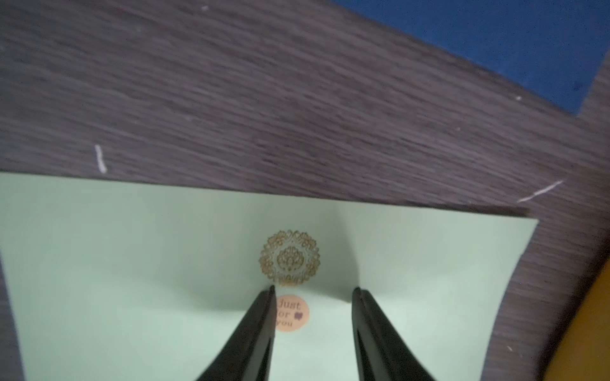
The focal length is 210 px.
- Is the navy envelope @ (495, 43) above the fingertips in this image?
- Yes.
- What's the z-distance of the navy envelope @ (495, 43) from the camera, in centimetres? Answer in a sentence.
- Along the camera's viewing axis, the navy envelope @ (495, 43) is 8.0 centimeters out.
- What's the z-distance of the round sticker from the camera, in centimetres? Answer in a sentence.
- Along the camera's viewing axis, the round sticker is 10.0 centimeters out.
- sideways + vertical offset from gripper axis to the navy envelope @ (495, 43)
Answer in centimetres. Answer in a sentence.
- The in-plane displacement from the gripper axis to the navy envelope @ (495, 43) amounts to 7.0 centimeters right and 9.6 centimeters up.
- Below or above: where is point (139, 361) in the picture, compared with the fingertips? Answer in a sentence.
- Point (139, 361) appears below the fingertips in the picture.
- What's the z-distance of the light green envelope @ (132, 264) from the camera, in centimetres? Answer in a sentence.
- Along the camera's viewing axis, the light green envelope @ (132, 264) is 8.6 centimeters out.
